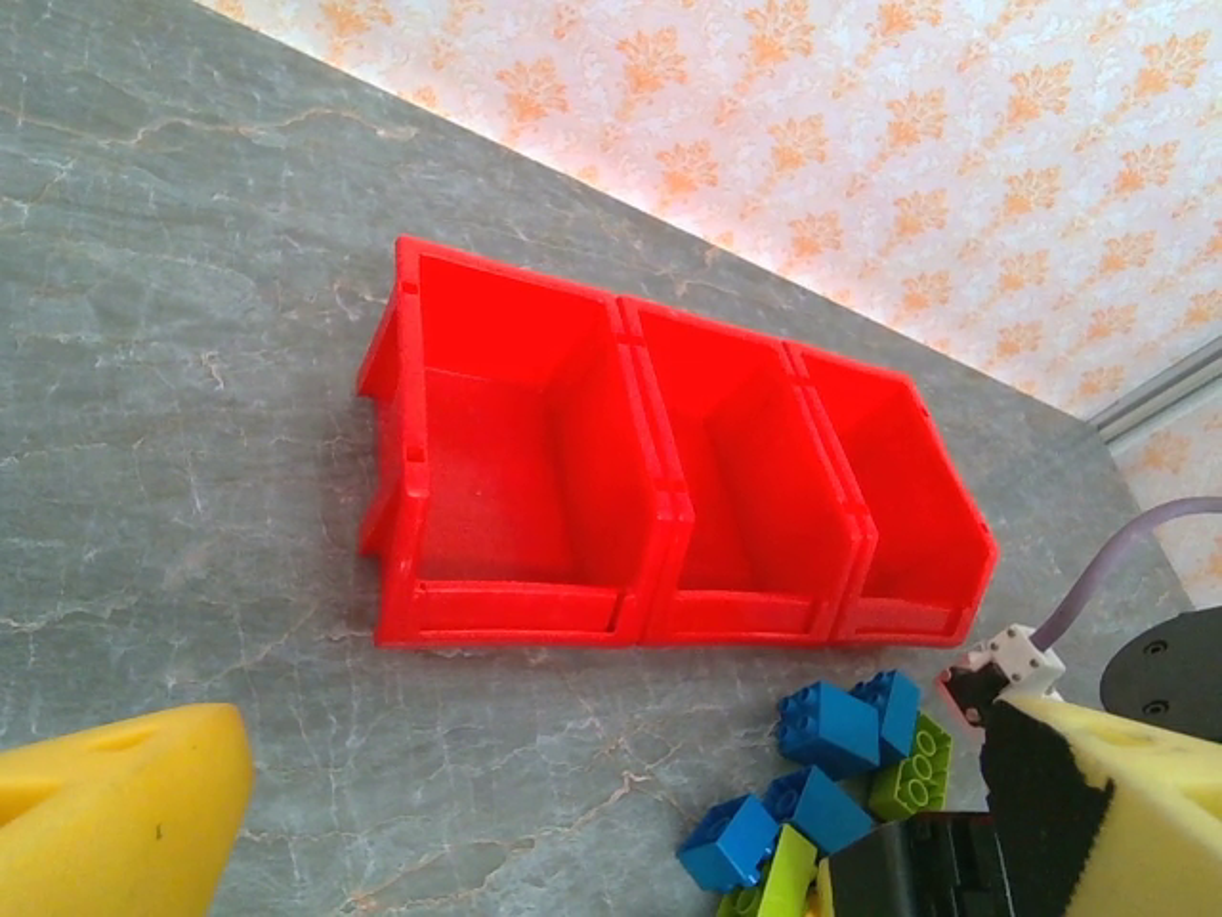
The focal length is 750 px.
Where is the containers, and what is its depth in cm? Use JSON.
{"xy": [501, 461], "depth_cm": 40.4}
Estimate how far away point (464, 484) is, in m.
0.384
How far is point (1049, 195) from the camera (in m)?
0.668
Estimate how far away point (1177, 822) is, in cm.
6.1
